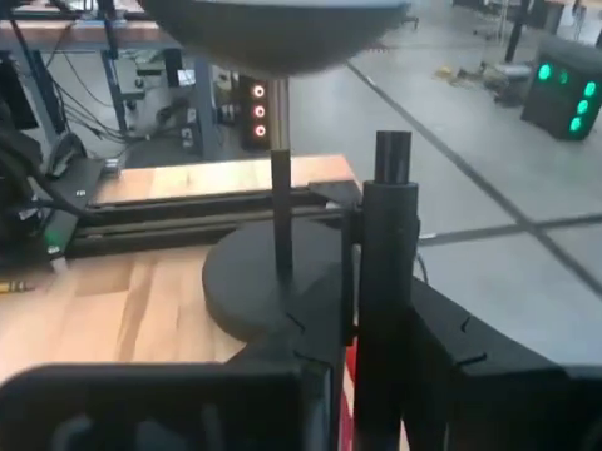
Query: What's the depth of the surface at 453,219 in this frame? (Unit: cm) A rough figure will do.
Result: About 191 centimeters
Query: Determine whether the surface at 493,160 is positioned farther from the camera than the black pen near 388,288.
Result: Yes
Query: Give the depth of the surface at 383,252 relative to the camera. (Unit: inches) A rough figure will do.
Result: About 3 inches
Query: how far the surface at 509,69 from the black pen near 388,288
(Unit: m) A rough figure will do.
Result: About 4.24 meters
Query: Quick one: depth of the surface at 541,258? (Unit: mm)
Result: About 1667 millimeters
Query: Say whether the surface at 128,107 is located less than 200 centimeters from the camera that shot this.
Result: No
